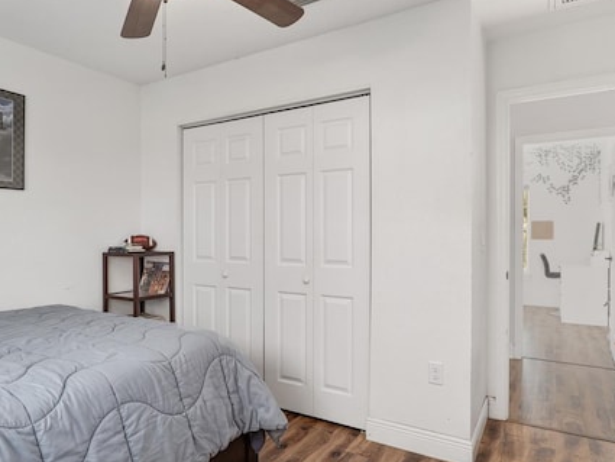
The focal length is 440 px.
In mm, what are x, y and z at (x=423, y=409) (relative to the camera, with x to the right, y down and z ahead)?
(624, 984, 2524)

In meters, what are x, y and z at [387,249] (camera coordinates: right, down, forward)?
(0.45, 0.11, 2.63)

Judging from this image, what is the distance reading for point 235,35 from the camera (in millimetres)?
2757

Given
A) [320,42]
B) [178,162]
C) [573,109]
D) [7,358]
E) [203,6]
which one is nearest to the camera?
[7,358]

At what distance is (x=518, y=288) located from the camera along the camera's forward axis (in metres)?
4.40

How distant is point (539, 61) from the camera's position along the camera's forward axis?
296cm

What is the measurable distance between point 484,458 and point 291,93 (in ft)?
7.94

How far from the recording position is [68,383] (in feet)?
4.46

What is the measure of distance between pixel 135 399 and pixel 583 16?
3152 millimetres

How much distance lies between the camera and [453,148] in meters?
2.45

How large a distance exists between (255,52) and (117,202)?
62.6 inches

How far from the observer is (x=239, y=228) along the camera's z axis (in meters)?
3.19

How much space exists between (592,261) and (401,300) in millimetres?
5046

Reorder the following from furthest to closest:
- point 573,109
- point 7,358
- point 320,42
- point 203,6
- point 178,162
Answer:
point 573,109 > point 178,162 > point 320,42 > point 203,6 > point 7,358

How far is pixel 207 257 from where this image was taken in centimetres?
334

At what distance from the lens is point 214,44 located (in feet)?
9.38

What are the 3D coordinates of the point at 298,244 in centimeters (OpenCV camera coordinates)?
(-7, 9, 296)

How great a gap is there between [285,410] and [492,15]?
2.78 metres

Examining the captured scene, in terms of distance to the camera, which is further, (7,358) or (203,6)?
(203,6)

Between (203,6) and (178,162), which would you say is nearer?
(203,6)

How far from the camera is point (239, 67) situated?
3116 millimetres

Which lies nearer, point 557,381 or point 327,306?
point 327,306

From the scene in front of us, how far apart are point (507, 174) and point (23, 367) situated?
2977 mm
